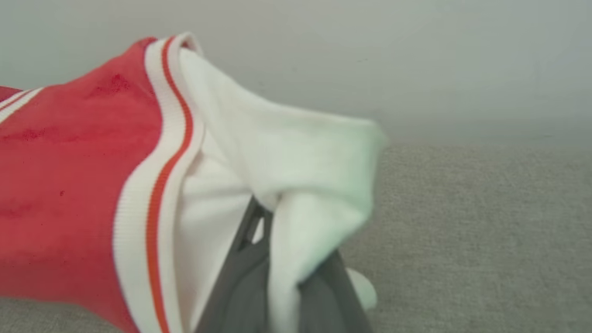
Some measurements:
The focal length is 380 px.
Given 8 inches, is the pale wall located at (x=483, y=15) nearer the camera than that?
no

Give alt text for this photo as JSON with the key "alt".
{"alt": "Dark gripper jaws in front of red and white fabric with striped trim, over a grey surface"}

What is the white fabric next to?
The white fabric is next to the dark gripper jaws.

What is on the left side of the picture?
red fabric with white striped trim

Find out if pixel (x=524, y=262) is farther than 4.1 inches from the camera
yes

